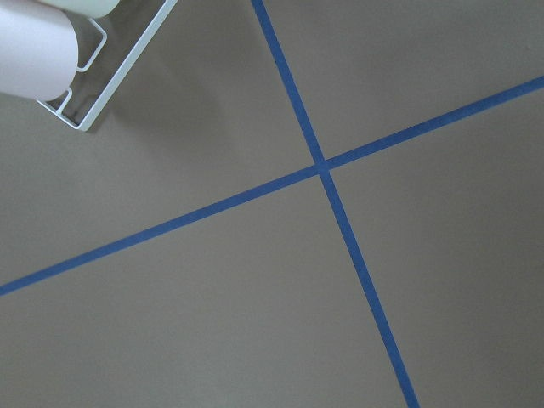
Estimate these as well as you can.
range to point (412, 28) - 36 cm.
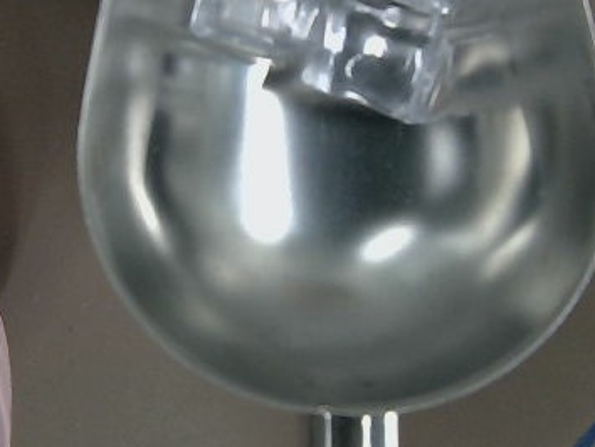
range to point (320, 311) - 15 cm.
